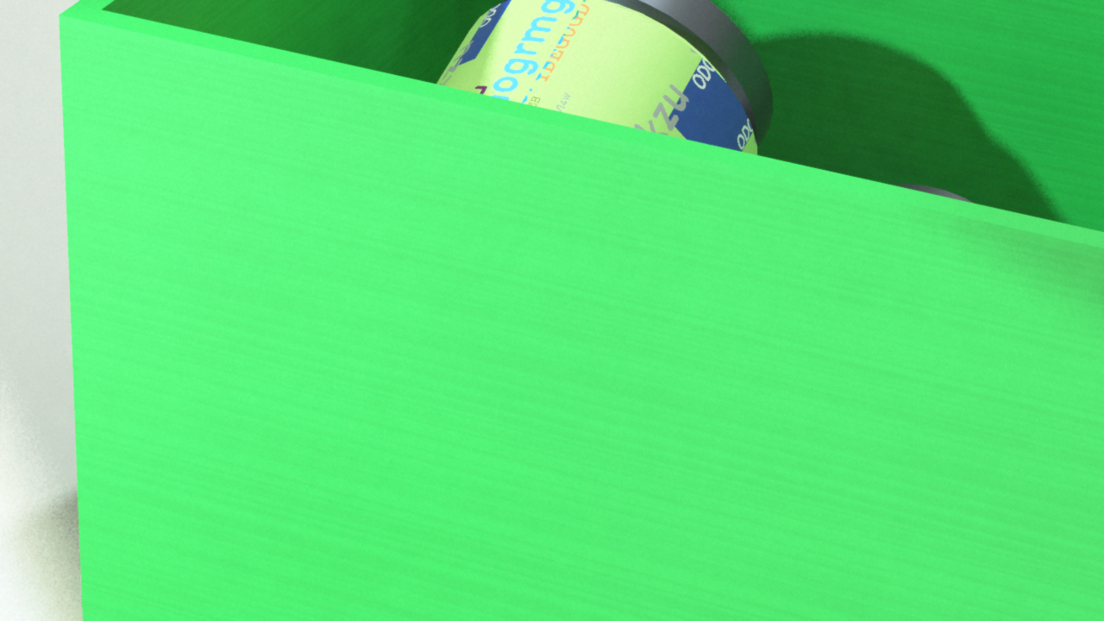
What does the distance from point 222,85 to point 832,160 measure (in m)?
0.224

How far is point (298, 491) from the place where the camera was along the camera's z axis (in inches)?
32.38

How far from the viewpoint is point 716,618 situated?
789 mm

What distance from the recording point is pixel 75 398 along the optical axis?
2.750ft

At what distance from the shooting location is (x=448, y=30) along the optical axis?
974mm

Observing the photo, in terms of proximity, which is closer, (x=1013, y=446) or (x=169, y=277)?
(x=1013, y=446)

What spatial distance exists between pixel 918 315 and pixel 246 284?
0.157 meters

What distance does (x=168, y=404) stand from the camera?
827mm

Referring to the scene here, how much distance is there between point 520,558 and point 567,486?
24 mm

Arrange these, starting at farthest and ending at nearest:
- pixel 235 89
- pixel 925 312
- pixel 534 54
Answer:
pixel 534 54 > pixel 235 89 > pixel 925 312

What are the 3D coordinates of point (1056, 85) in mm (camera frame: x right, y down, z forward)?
(127, -57, 916)

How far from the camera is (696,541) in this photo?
782mm

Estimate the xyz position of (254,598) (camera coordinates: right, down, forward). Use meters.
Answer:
(-0.069, 0.067, 0.842)

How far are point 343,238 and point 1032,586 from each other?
0.165m

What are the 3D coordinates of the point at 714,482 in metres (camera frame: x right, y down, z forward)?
(0.035, 0.037, 0.773)

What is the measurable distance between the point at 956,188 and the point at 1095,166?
1.52 inches

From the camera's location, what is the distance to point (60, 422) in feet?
3.511

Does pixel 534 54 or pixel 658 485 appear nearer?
pixel 658 485

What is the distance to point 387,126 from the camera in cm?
76.8

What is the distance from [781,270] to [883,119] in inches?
8.13

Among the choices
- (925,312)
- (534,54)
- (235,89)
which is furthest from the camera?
(534,54)

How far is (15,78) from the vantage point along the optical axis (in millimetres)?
1276
